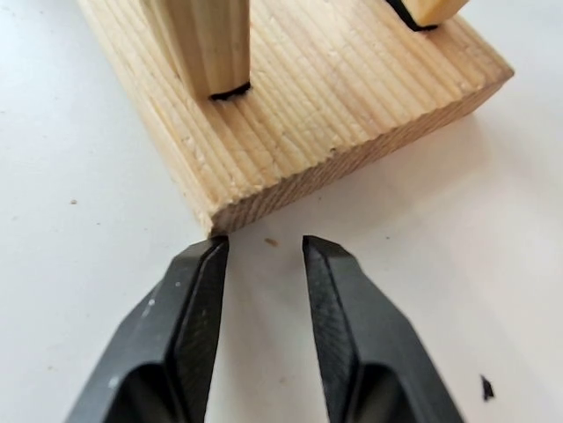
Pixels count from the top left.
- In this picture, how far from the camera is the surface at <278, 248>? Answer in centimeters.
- About 10.5 cm.
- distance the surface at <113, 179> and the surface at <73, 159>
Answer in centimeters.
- About 1.8 cm.
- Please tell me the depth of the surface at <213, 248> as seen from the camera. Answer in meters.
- About 0.085 m.
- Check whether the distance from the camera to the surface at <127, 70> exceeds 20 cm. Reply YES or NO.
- NO.
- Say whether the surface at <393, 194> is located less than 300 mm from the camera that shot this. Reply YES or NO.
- YES.
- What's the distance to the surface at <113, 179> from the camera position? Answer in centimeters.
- About 10.5 cm.
